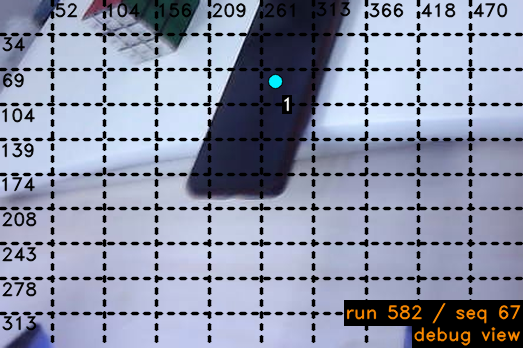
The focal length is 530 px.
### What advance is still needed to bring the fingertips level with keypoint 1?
21.0 cm.

